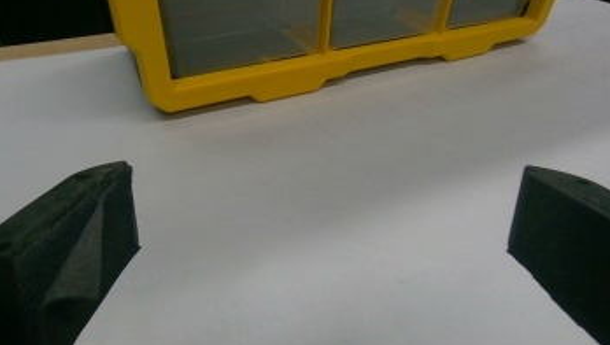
What's the spatial distance between point (581, 165) and point (530, 284) in centimeters? Round it. Spell it out. Twelve centimetres.
What's nearer the camera in this picture, point (581, 165) or point (137, 282)? Point (137, 282).
How far away from the viewer does point (321, 137) sit in centimeters? Round it. Spell it out. Twenty-six centimetres.
I want to know how far point (212, 286) is from the camera. I need it in centimeters. Round it. Spell it out. Sixteen centimetres.
What's the depth to point (449, 6) in centimeters? Round it. Spell it out. Thirty-three centimetres.
Would you say point (530, 284) or point (581, 235) is farther from the camera? Point (530, 284).
